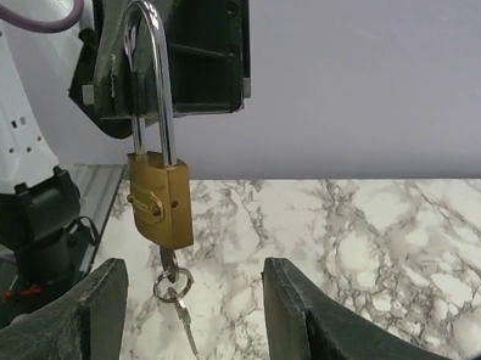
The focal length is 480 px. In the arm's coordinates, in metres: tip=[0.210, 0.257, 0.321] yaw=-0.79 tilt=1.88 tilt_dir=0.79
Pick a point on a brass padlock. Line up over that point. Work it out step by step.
Brass padlock: pixel (160, 193)
Where the gripper would land: (195, 264)
Gap right in the image: about -0.011 m
Gap up in the image: about 0.008 m
Image right, in the arm's axes = (cos(yaw), sin(yaw)) = (cos(-0.79), sin(-0.79)) = (0.704, -0.710)
Image up, in the arm's axes = (-sin(yaw), cos(yaw)) = (0.710, 0.704)
Move = gap right * image right + gap up * image up = -0.011 * (0.704, -0.710) + 0.008 * (0.710, 0.704) = (-0.002, 0.013) m
Goal = tip + move = (0.210, 0.257) + (-0.002, 0.013) = (0.208, 0.270) m
Distance to move = sqrt((-0.002)^2 + 0.013^2) = 0.013 m
Lined up already (within 0.02 m)? 0.013 < 0.02, so yes
